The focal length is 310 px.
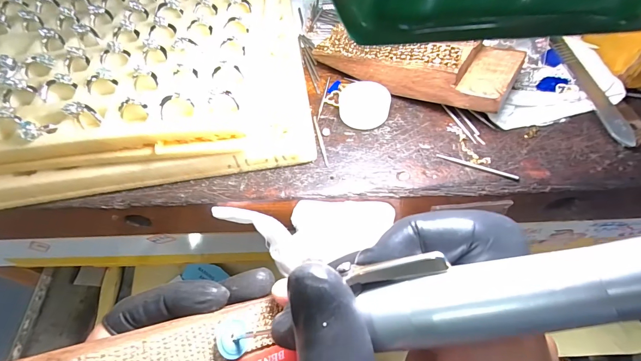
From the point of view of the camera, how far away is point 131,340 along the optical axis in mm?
132

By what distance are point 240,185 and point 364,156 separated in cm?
7.7

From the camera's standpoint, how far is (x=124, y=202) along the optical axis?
18.9 cm

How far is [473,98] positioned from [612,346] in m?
0.284

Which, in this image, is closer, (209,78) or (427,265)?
(427,265)

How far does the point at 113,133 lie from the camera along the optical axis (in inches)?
6.70

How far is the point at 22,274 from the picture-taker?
0.336 meters

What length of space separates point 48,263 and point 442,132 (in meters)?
0.398

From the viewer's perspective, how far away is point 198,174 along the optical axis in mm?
189

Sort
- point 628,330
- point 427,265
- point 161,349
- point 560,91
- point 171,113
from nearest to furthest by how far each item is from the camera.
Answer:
point 427,265 → point 161,349 → point 171,113 → point 560,91 → point 628,330

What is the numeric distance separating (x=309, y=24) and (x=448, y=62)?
0.453 feet

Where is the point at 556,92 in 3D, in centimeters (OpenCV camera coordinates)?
(14.9, -5.6, 19.8)

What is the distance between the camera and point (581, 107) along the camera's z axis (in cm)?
19.2

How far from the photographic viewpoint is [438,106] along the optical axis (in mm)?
208

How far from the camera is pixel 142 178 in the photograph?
0.608 feet

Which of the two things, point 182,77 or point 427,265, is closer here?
point 427,265

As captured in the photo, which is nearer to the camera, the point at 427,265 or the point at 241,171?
the point at 427,265

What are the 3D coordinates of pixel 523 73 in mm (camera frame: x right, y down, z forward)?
(135, -71, 209)

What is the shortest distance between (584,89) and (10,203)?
1.173 ft

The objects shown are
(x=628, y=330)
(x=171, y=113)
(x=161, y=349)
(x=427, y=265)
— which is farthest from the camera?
(x=628, y=330)

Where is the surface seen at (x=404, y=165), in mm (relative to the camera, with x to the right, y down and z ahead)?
(50, -9, 186)

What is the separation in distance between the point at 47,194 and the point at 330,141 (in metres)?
0.172

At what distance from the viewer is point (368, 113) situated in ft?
0.671
